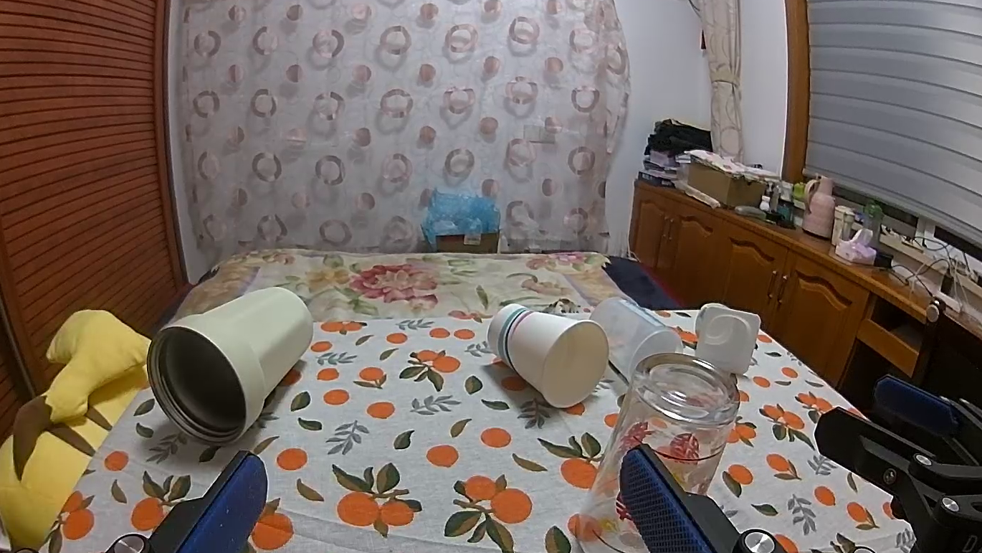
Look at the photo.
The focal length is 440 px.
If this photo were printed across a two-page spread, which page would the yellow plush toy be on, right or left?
left
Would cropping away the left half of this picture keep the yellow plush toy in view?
no
